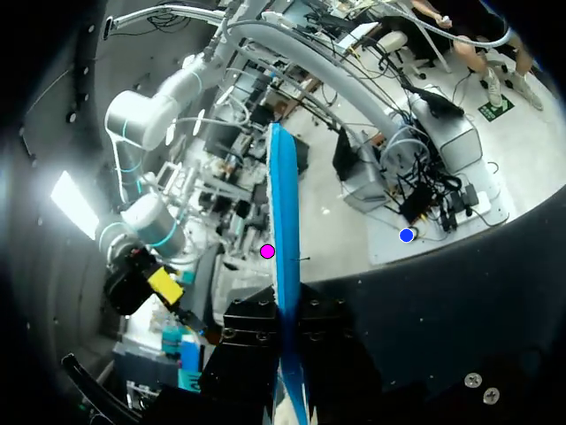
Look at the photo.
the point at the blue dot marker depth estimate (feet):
2.6
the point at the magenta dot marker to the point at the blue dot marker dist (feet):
5.6
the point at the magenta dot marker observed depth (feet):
7.3
